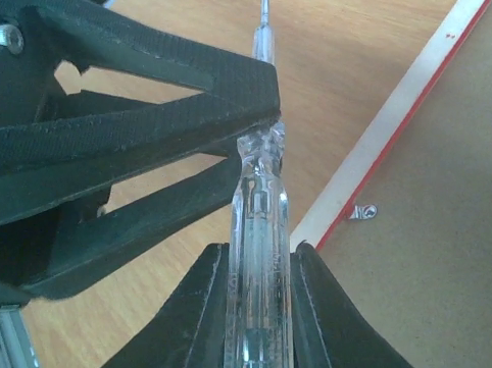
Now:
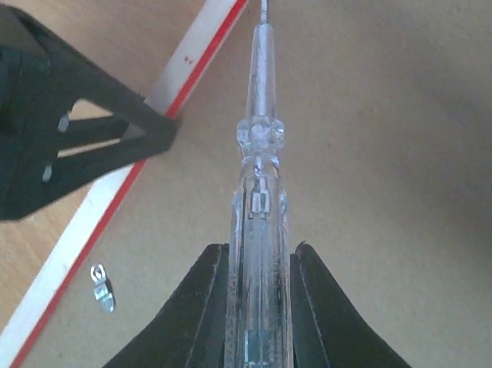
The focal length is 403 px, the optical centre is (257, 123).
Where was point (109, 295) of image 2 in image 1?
hidden
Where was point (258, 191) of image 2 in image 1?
moved
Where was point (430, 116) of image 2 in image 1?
out of view
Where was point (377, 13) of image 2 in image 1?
out of view
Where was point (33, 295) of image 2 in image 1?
hidden
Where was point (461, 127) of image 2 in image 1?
out of view
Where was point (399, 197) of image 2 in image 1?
out of view
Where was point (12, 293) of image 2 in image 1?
hidden
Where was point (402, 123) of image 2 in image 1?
out of view
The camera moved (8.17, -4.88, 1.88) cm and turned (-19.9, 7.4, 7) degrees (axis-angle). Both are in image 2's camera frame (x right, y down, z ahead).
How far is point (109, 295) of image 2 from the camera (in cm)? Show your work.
Same point in image 1: hidden, so can't triangulate
Estimated depth ≈ 20.1 cm
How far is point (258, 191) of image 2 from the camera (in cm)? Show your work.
Same point in image 1: it moved, so can't triangulate
Estimated depth ≈ 9.9 cm
